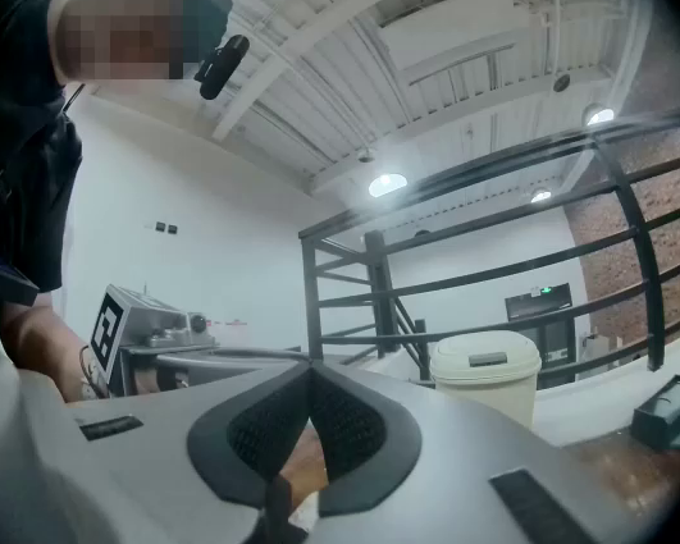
Give the depth of the plain white wall at (197, 259) relative to the camera. Report lengths in m.
1.78 meters.

Depth-wise, which is further back, the point at (425, 112) or the point at (480, 174)?
The point at (425, 112).

Please tell me the depth of the point at (329, 169) as seen from the camera. Report lengths in m.
3.54 meters.

What distance separates the point at (360, 117) from the camera (m)?
2.56 meters.

depth of the point at (319, 82)
Report lengths in m.
1.91 meters.

Work out how far the plain white wall at (197, 259) is from the point at (205, 380). Report lengths in m.
2.25 meters.

